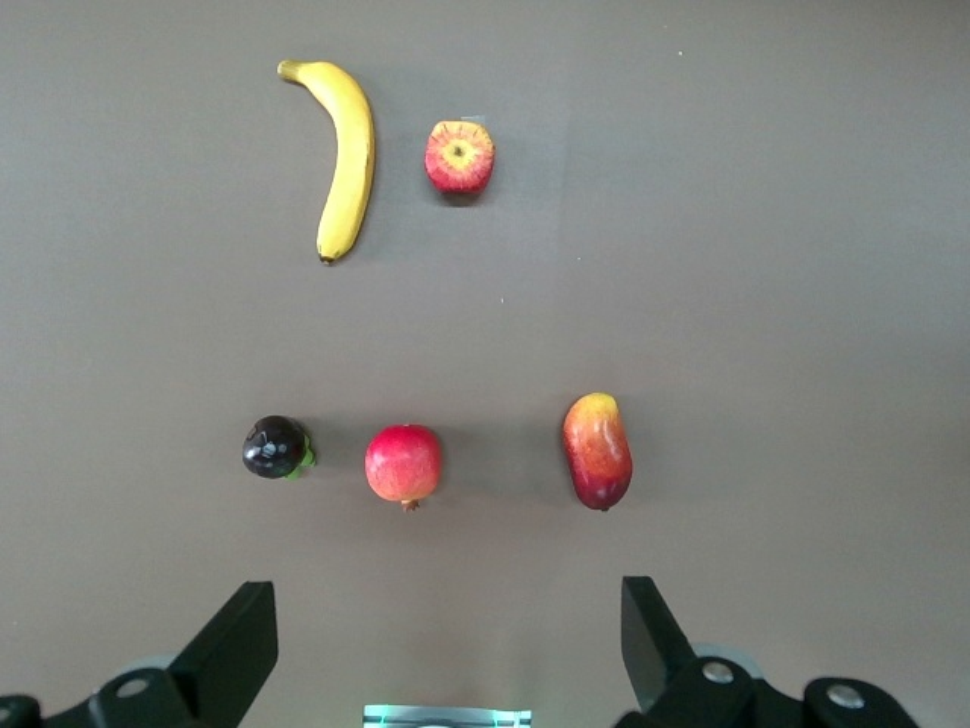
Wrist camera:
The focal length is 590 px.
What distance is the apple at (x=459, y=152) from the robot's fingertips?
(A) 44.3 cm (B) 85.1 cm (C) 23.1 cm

(A) 44.3 cm

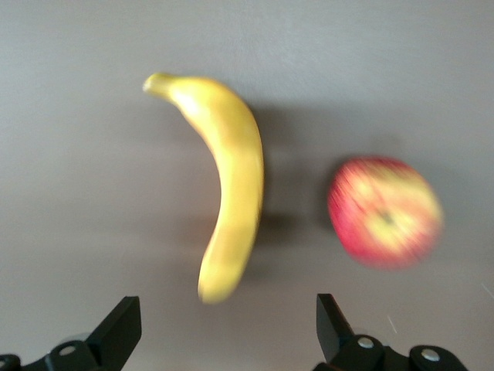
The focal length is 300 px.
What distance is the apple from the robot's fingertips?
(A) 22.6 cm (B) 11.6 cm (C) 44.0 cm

(B) 11.6 cm

